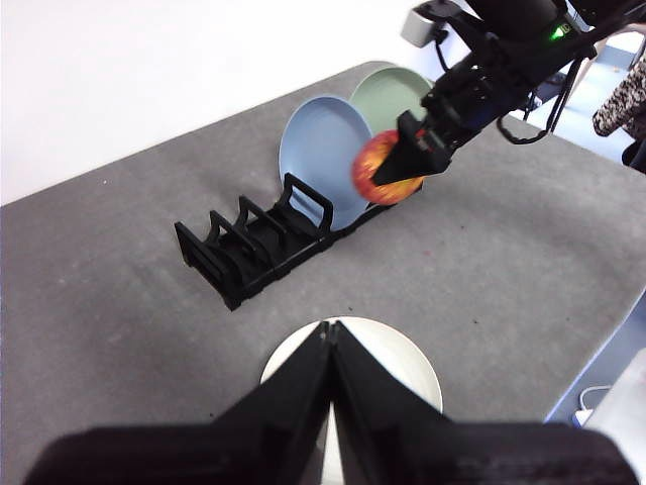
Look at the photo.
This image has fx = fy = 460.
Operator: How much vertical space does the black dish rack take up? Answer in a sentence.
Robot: It's 72 mm tall.
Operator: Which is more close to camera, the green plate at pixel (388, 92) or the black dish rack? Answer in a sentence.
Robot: The black dish rack is closest.
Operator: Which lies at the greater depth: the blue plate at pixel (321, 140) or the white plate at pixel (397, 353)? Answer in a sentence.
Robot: The blue plate, it's more distant.
